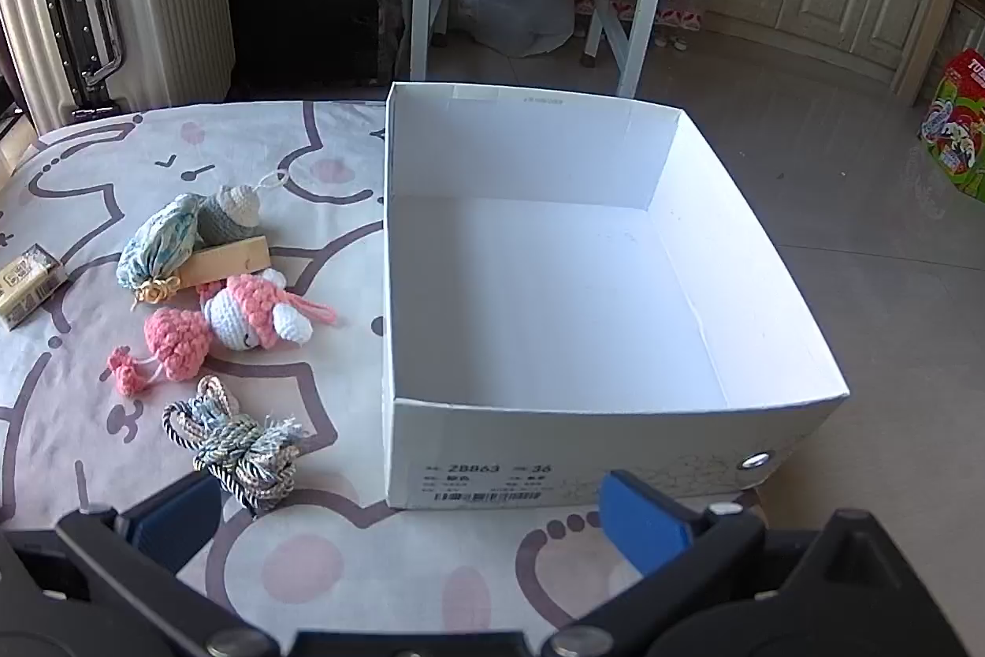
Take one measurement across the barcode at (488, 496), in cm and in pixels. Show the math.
Actual span: about 6.4 cm
Edges: (433, 497), (540, 496)
Span in pixels = sqrt((540 - 433)^2 + (497 - 496)^2) = 107 px
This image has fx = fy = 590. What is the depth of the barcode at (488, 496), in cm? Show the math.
Distance from the camera = focal length * actual span / span in pixels = 590 * 6.4 / 107 = 35.3 cm
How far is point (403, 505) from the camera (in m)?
0.340
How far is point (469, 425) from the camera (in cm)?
26.8
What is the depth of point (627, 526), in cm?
10.8
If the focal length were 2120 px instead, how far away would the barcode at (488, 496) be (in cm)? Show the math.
Distance from the camera = focal length * actual span / span in pixels = 2120 * 6.4 / 107 = 126.8 cm
